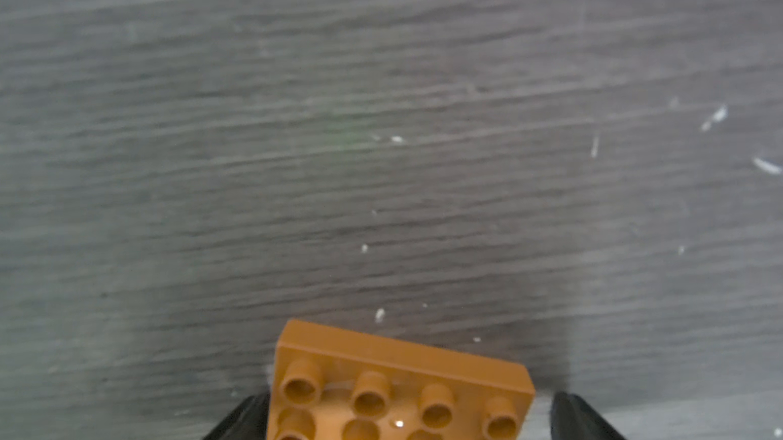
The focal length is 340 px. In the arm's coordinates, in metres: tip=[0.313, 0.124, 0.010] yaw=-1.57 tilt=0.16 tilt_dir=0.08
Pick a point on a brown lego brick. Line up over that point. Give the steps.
Brown lego brick: pixel (418, 409)
Spot straight below the gripper: (426, 410)
Offset right in the picture ~ -0.002 m
Offset up in the picture ~ 0.012 m
Picture right, in the arm's axes = (cos(yaw), sin(yaw)) = (cos(-1.57), sin(-1.57)) = (0.001, -1.000)
Picture up, in the arm's axes = (-sin(yaw), cos(yaw)) = (1.000, 0.001)
Move = offset right * picture right + offset up * picture up = -0.002 * (0.001, -1.000) + 0.012 * (1.000, 0.001) = (0.012, 0.002) m
New position = tip + move = (0.313, 0.124) + (0.012, 0.002) = (0.325, 0.126) m
Distance to move = sqrt(0.012**2 + 0.002**2) = 0.012 m
Lined up to begin with (within 0.02 m)? 0.012 < 0.02, so yes
